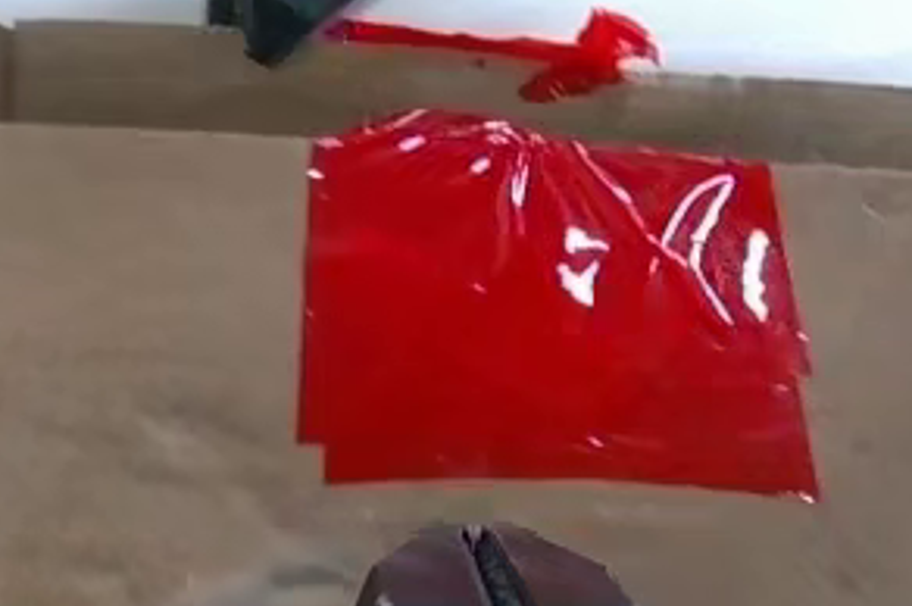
[request] Teleop here, how wide is the red tape so I can set the jaws? Reply in plain English.
[reply] 0.048 meters
